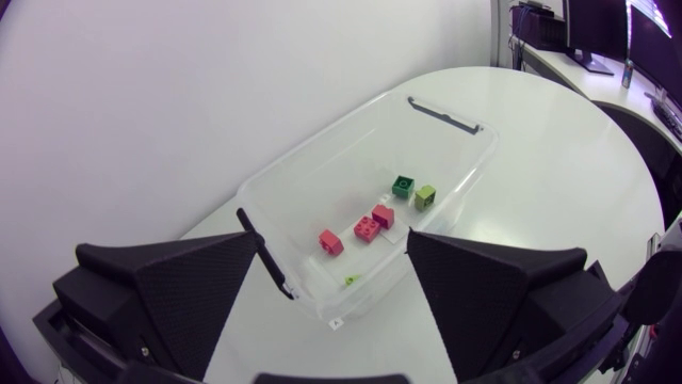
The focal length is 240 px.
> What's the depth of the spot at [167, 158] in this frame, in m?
Roughly 0.408 meters.
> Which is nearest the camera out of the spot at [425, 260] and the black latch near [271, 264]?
The spot at [425, 260].
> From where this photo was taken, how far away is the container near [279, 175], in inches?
Roughly 11.6 inches.
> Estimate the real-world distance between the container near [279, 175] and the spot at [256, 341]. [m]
Roughly 0.262 meters.
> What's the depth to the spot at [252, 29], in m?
Roughly 0.399 meters.
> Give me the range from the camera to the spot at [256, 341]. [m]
Roughly 0.294 meters.
